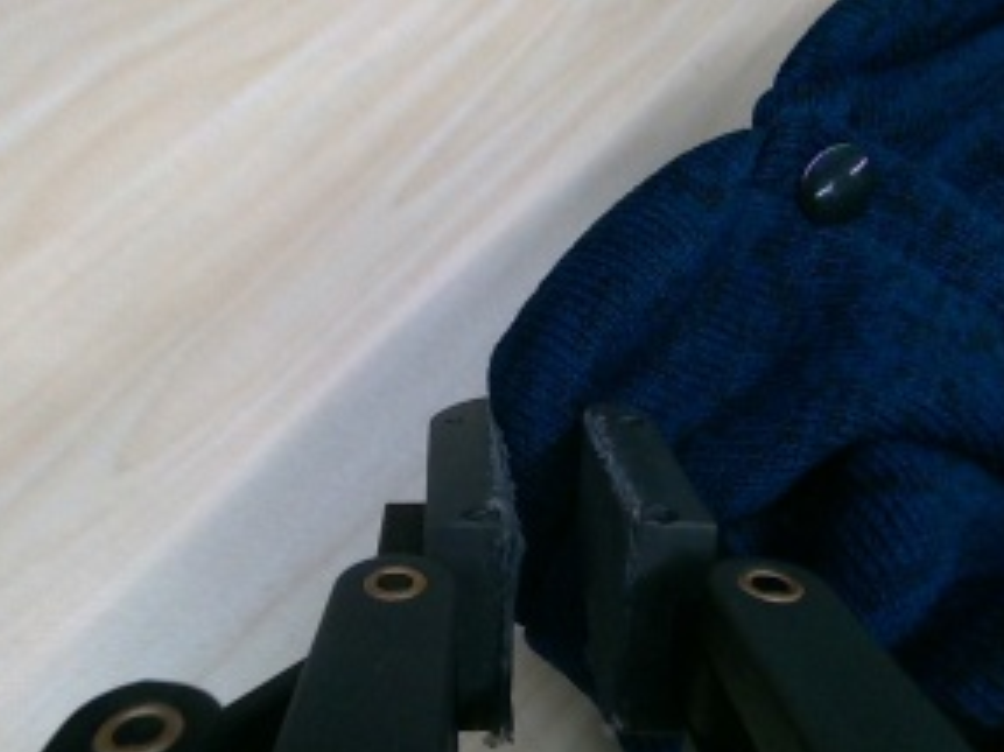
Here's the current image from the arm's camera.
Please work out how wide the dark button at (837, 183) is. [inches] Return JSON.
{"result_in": 0.5}

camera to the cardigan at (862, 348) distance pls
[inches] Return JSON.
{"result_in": 4.2}

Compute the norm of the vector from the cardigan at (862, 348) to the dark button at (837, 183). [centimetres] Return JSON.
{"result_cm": 2.6}

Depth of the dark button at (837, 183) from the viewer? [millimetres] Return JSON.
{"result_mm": 112}

